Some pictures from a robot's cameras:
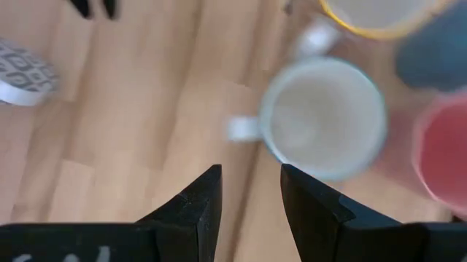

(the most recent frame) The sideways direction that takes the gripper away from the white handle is left.
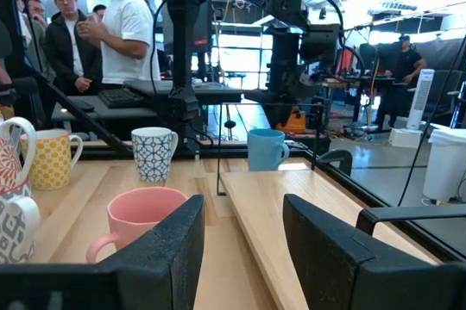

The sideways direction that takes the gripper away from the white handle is right.
